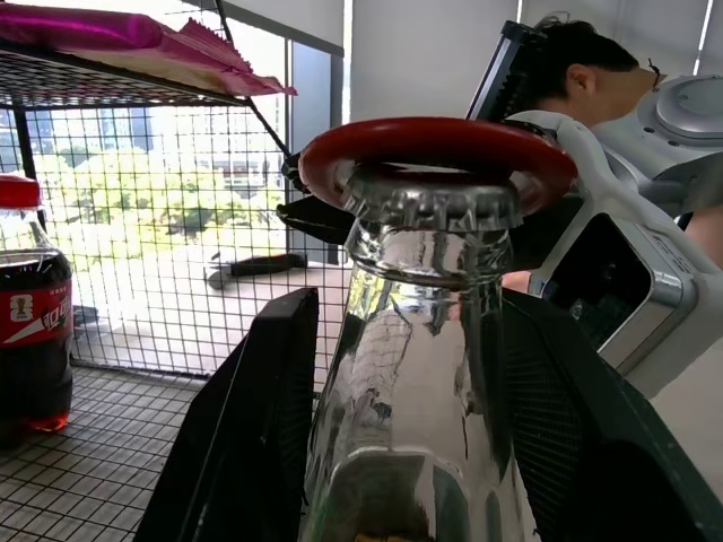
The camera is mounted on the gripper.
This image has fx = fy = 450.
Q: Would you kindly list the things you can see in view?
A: I can see a capped glass bottle, a red ring-shaped tool, black gripper jaws, a bottle of dark drink, a wire mesh shelf, a pink package, a white robot arm and a person.
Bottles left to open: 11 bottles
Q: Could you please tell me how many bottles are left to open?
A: There are 11 bottles left to open.
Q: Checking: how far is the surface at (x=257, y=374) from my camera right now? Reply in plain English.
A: It's 7.1 cm away.
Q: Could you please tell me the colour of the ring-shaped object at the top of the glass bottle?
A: Red.
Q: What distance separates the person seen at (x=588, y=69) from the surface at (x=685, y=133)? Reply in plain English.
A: approx 79.2 cm
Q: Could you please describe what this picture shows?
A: A black gripper holds a clear glass bottle with a red ring-shaped tool at its metal cap, while a wire mesh shelf, a white robot arm and a person can be seen around it.
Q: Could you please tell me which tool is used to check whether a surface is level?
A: A spirit level.
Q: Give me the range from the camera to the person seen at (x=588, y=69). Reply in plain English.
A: Around 84.9 cm.
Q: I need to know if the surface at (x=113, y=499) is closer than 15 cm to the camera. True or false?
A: false
